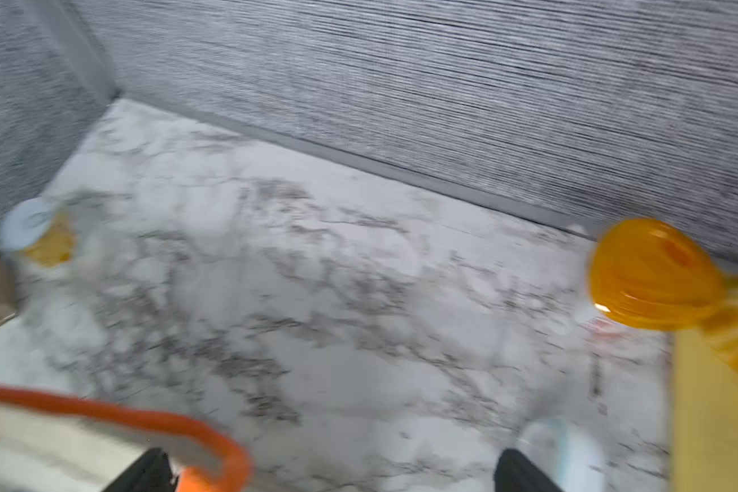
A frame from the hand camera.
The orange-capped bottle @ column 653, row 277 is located 353 mm from the end effector's fingertips.
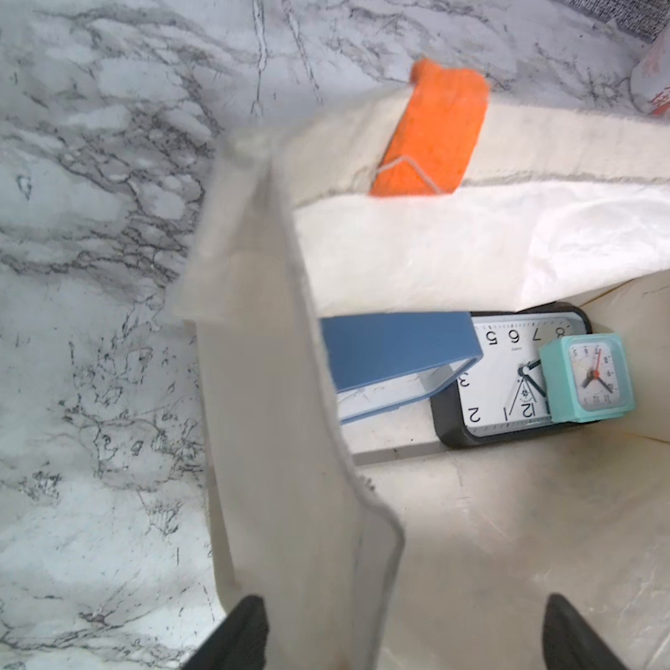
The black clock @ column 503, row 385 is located 257 mm from the end effector's fingertips.
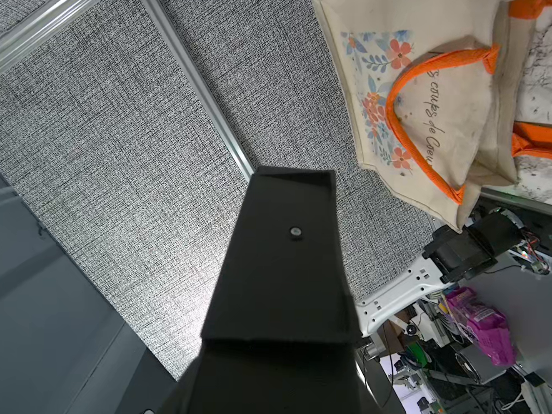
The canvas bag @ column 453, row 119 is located 421 mm from the end effector's fingertips.
